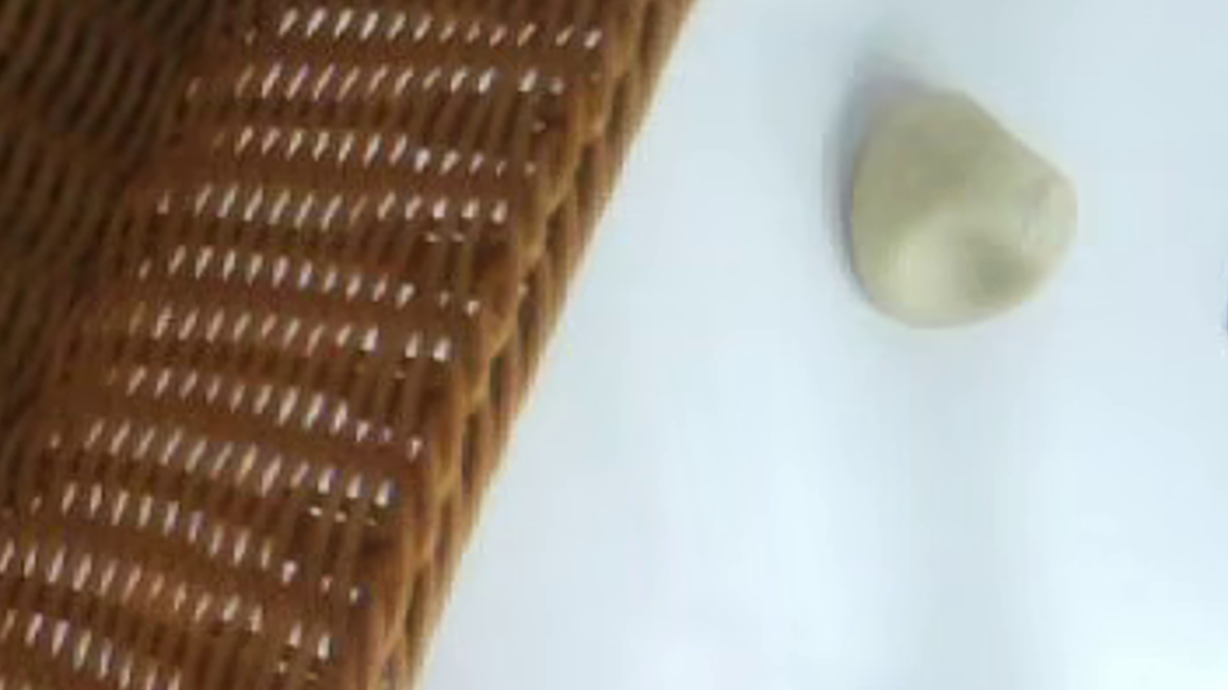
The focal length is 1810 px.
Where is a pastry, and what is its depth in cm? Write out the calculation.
Pixel: (960, 211)
Edges: (863, 152), (1035, 290)
Apparent size = √((1035 - 863)² + (290 - 152)²) = 221 px
Actual size ≈ 5.5 cm
Distance = focal length · actual size / apparent size = 1810 · 5.5 / 221 = 45.0 cm
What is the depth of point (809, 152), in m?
0.44
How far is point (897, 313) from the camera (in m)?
0.46
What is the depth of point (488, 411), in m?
0.25
